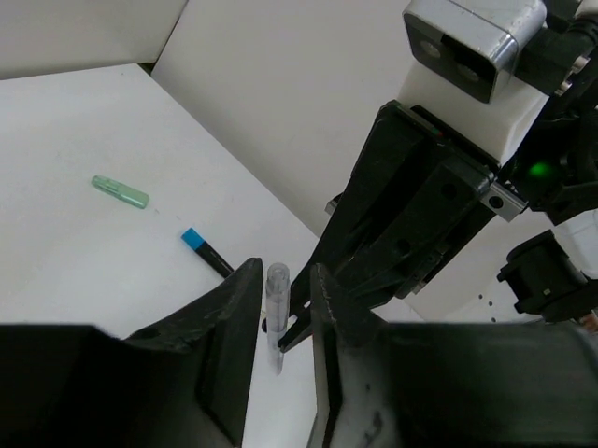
between the point at <422, 238> and the point at <98, 29> which is further from camera
The point at <98, 29>.
Along the viewing direction, how far away is the point at <450, 67>?
5.7 inches.
Seen from the camera, which is farther off, the point at <266, 171> or the point at <395, 58>?
The point at <266, 171>.
The point at <578, 117> closer than the point at <42, 223>? Write 1 for yes and 0 for no.
1
Roughly how far is the point at <395, 58> from the point at <98, 29> in the actual scene?
21.2 inches.
